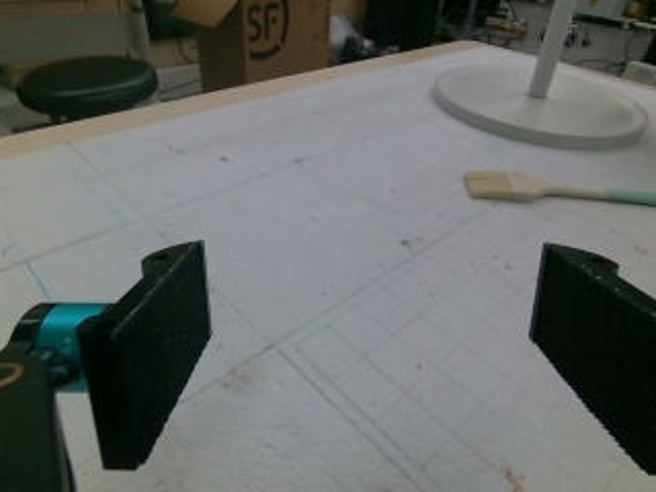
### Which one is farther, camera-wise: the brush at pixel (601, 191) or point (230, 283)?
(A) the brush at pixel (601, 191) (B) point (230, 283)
(A)

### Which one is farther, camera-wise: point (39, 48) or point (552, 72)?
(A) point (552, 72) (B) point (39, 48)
(B)

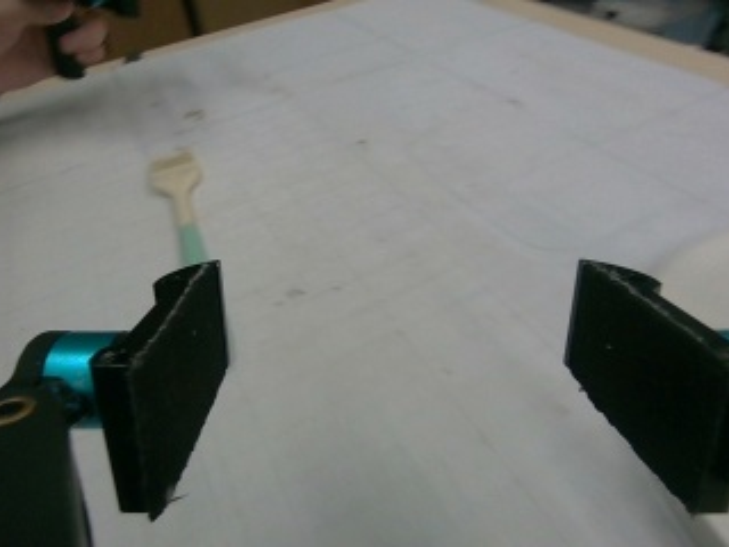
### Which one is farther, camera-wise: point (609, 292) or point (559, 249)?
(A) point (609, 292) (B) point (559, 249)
(B)

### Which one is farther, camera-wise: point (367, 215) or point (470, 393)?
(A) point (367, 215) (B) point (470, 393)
(A)

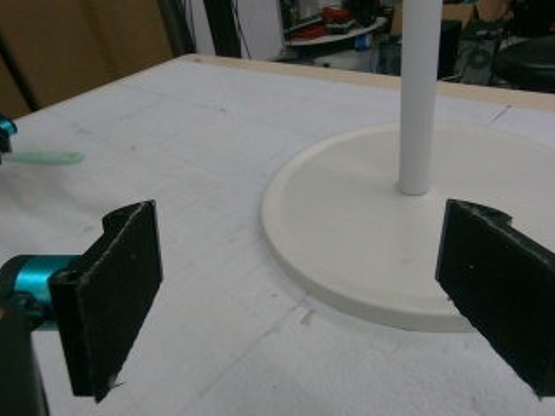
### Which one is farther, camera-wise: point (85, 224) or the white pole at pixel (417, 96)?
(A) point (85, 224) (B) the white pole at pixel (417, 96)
(A)

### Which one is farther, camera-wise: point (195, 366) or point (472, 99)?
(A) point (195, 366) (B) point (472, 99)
(B)

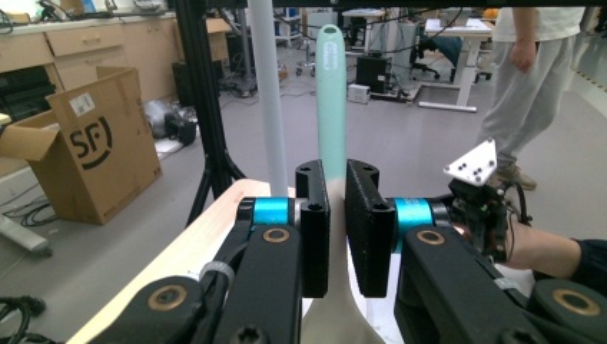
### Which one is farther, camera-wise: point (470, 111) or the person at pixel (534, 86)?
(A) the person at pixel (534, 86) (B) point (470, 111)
(B)

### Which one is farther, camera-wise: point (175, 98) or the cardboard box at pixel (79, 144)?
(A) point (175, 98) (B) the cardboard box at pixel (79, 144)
(A)

